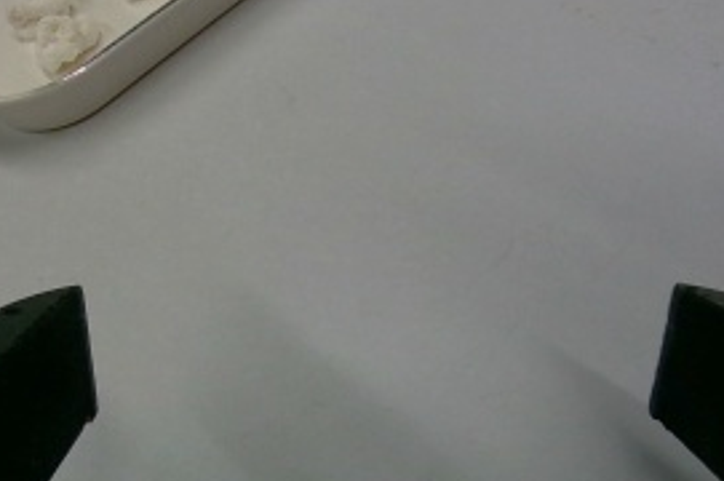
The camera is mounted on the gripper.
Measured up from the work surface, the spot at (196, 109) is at 0.0 in.
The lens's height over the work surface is 4.3 in.
